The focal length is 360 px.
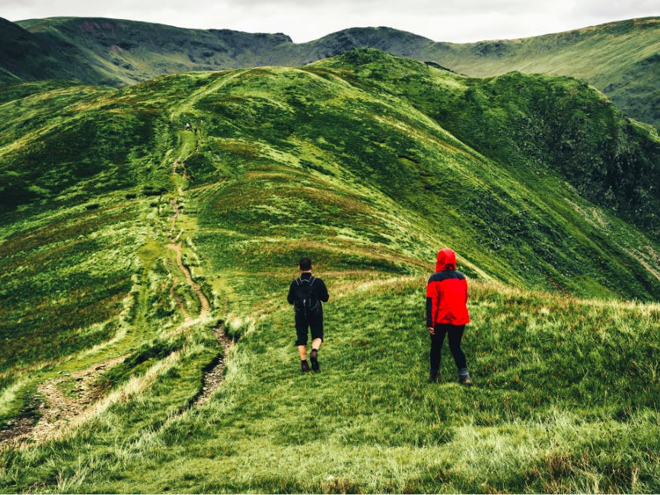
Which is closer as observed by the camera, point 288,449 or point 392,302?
point 288,449

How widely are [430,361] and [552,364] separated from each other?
3.29 metres

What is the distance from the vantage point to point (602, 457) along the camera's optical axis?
17.5 feet

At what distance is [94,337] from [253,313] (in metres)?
10.3

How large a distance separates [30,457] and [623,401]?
13.4 m

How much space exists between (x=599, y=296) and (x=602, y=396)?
83135 mm

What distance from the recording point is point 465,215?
77.2m

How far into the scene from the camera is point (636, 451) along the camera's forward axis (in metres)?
5.33

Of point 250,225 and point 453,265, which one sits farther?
point 250,225

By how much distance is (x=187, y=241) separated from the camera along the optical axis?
3719 centimetres

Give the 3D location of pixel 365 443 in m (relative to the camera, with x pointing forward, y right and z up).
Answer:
(8.03, 0.81, -4.38)

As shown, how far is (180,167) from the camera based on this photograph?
63506 millimetres

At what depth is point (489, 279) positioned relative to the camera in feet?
156

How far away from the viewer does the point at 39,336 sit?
24.6m

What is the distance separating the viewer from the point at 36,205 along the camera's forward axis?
57118mm

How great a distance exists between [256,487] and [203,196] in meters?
49.2

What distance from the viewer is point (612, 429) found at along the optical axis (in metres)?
6.11

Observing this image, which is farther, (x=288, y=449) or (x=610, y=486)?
(x=288, y=449)

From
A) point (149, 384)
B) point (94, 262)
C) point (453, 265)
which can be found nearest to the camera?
point (453, 265)

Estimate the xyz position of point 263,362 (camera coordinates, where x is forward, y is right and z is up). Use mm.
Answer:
(14602, -2700, -4669)

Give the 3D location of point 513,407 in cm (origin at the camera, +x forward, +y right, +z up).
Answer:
(836, 431, -376)

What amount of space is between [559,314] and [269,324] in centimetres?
1280

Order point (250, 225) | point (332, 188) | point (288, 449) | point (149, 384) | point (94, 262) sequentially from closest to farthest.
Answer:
point (288, 449) → point (149, 384) → point (94, 262) → point (250, 225) → point (332, 188)
